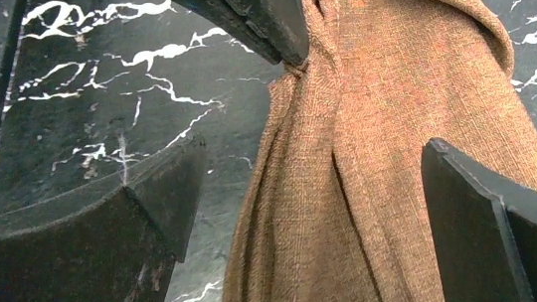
Input: What's the sideways correction so the jaws line up with the cloth @ [401, 80] (cm)?
Output: Right: 4.1 cm
Input: Could you estimate how far the cloth @ [401, 80] is from the camera (cm)?
Output: 20.3 cm
